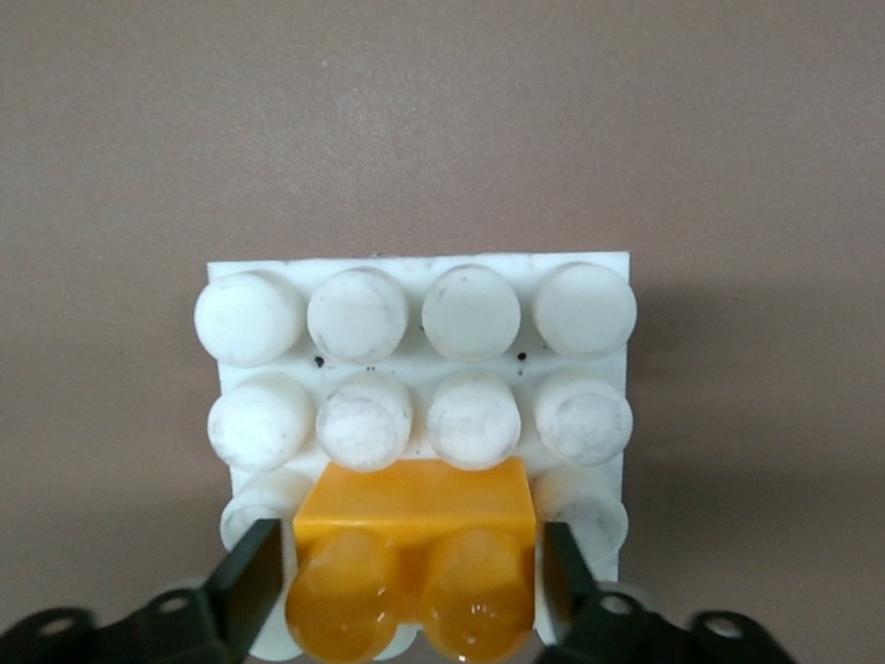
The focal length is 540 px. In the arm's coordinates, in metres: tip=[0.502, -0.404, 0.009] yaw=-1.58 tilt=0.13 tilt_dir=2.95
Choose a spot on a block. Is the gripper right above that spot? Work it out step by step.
Block: at (416, 500)
Going straight down, the gripper lands at: (413, 540)
Error right in the picture: about 0.003 m
Error up in the picture: about 0.022 m
Picture right, in the arm's axes = (cos(yaw), sin(yaw)) = (cos(-1.58), sin(-1.58)) = (-0.009, -1.000)
Picture up, in the arm's axes = (-sin(yaw), cos(yaw)) = (1.000, -0.009)
Move = error right * picture right + error up * picture up = 0.003 * (-0.009, -1.000) + 0.022 * (1.000, -0.009) = (0.022, -0.003) m
New position = tip + move = (0.502, -0.404) + (0.022, -0.003) = (0.524, -0.407) m
Distance to move = sqrt(0.022^2 + (-0.003)^2) = 0.022 m
Lined up (within 0.02 m)? 0.022 >= 0.02, so no
